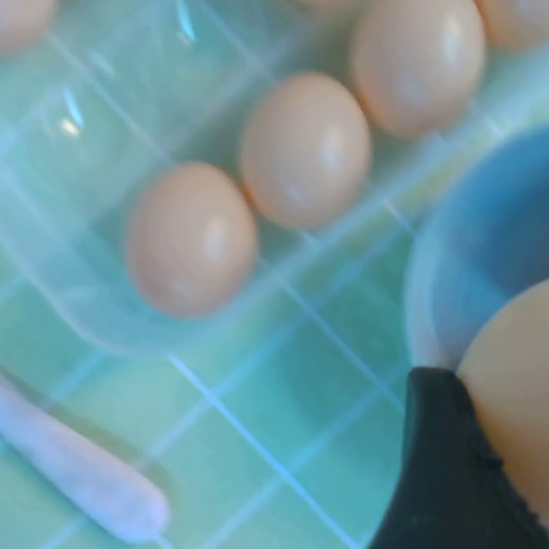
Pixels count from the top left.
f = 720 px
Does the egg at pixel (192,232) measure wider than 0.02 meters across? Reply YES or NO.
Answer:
YES.
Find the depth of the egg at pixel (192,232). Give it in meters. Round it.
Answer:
0.22 meters.
